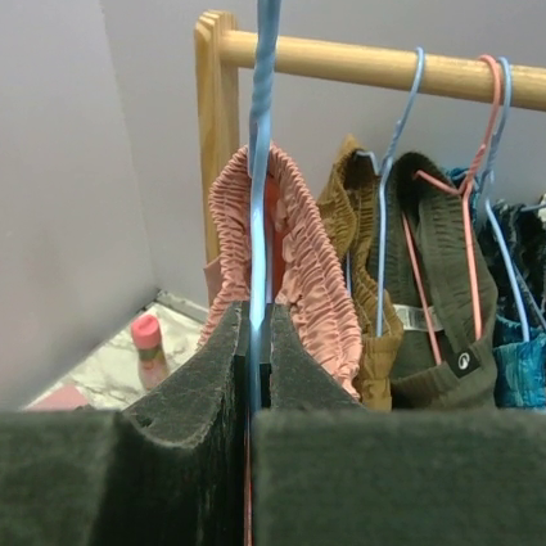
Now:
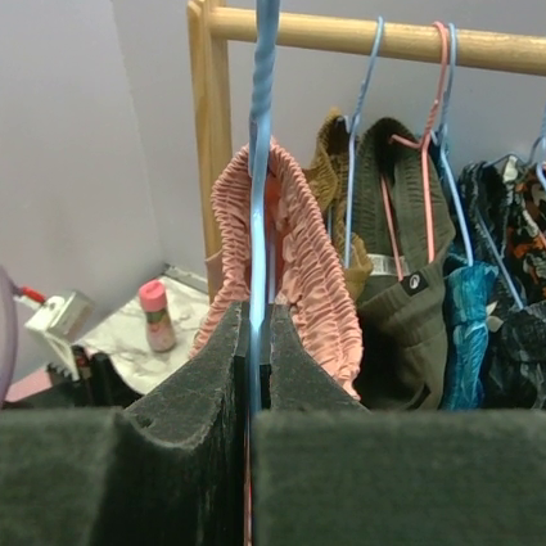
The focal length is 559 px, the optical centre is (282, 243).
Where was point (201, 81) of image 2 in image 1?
[208, 113]
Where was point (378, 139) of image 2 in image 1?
[401, 174]
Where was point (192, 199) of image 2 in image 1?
[187, 223]
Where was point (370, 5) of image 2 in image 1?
[392, 26]
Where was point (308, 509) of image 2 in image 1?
on the gripper
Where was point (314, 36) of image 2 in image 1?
[341, 67]
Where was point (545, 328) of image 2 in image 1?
out of view
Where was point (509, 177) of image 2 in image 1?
out of view
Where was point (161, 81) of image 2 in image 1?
[156, 99]
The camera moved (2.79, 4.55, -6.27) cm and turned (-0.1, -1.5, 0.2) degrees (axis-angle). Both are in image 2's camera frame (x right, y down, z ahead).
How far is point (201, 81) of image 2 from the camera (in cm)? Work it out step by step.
Match in image 1: (208, 113)
Lens distortion: small
Corrected for the turn = (208, 113) rotated by (0.1, 1.5, -0.2) degrees = (222, 113)
Shift in y = 113 - 81 = 32 px
Pixels from centre = 113 - 243 = -130 px
Depth = (focal length × move down - pixels from centre × move ahead) / shift = (559 × 4.55 - (-130) × (-6.27)) / 32 = (2543.45 - 815.1) / 32 = 1728.35 / 32 = 54.0 cm
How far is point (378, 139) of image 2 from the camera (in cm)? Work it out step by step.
Match in image 1: (401, 174)
Lens distortion: small
Corrected for the turn = (401, 174) rotated by (0.1, 1.5, -0.2) degrees = (416, 172)
Shift in x = 416 - 378 = 38 px
Pixels from centre = 416 - 282 = 134 px
Depth = (focal length × move right - pixels from centre × move ahead) / shift = (559 × 2.79 - 134 × (-6.27)) / 38 = (1559.61 - (-840.18)) / 38 = 2399.79 / 38 = 63.2 cm
